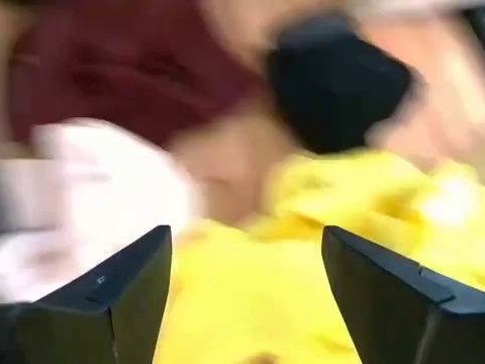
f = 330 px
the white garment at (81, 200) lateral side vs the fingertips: left
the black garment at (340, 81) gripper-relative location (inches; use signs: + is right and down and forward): [+3.2, -1.6, +6.7]
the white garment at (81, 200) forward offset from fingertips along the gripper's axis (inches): 3.0
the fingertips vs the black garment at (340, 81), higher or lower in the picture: lower
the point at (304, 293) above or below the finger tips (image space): below
